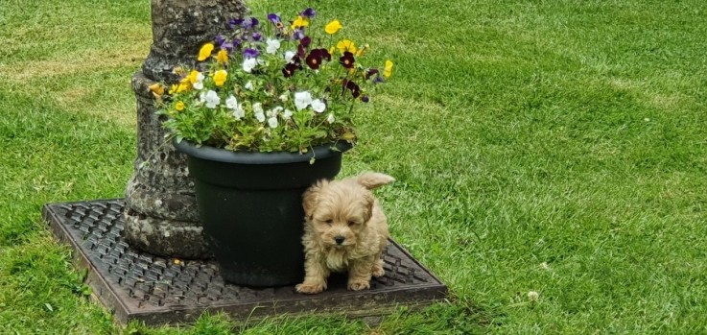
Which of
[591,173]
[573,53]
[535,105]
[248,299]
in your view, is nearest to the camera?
[248,299]

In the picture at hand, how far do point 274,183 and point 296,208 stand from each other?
191mm

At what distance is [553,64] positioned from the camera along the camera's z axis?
10.3 meters

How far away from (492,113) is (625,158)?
4.41 ft

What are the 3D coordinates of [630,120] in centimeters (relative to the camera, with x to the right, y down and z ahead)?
(232, -39, 876)

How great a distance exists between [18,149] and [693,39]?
24.9 feet

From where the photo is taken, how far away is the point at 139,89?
530cm

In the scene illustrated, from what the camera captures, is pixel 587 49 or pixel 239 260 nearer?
pixel 239 260

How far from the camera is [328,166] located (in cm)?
484

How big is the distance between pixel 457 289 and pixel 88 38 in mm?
6906

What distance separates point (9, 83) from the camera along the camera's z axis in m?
9.21

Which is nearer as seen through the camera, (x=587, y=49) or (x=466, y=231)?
(x=466, y=231)

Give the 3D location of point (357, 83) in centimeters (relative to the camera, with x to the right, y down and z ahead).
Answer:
(2, -40, 499)

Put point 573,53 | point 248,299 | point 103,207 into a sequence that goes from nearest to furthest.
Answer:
point 248,299 < point 103,207 < point 573,53

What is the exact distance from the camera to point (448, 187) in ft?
22.7

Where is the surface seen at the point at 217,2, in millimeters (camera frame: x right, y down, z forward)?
(-687, -832, 5289)

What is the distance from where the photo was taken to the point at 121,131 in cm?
786

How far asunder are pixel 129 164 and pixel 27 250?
71.2 inches

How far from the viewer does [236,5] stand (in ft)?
17.6

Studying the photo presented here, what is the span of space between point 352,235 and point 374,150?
10.3 feet

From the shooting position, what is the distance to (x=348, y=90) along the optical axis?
4992mm

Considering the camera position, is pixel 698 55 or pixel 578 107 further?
pixel 698 55

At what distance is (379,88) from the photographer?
369 inches
